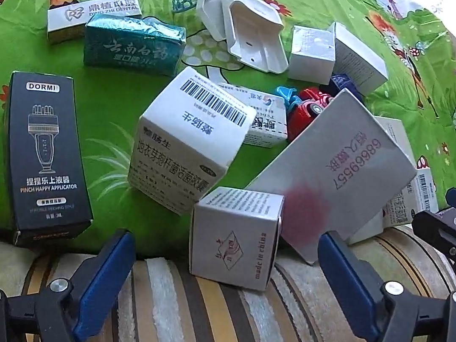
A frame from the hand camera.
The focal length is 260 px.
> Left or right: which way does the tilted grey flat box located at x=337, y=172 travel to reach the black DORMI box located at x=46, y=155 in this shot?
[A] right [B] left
[B] left
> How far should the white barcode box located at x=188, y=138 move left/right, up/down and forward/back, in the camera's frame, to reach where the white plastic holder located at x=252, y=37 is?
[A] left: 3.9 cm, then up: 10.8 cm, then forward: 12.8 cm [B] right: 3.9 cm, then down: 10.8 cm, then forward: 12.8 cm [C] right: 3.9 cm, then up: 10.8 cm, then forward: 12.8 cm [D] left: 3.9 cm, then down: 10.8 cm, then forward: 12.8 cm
[C] right: 3.9 cm, then up: 10.8 cm, then forward: 12.8 cm
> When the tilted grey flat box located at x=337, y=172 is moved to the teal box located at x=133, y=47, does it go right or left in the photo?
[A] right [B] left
[B] left
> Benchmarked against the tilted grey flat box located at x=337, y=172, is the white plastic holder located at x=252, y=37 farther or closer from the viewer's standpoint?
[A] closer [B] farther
[B] farther
